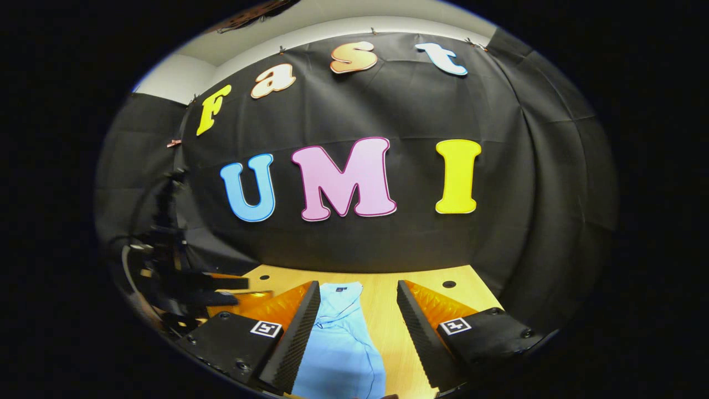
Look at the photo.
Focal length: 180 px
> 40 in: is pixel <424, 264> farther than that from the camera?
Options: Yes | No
No
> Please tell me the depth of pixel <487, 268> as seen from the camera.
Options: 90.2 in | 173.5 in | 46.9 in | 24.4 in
24.4 in
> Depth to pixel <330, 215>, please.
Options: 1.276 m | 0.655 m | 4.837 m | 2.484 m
0.655 m
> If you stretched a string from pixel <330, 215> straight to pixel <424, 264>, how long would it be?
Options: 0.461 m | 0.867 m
0.461 m
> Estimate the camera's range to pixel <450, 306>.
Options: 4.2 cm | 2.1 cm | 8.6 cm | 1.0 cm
8.6 cm
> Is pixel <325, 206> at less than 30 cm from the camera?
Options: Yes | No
No
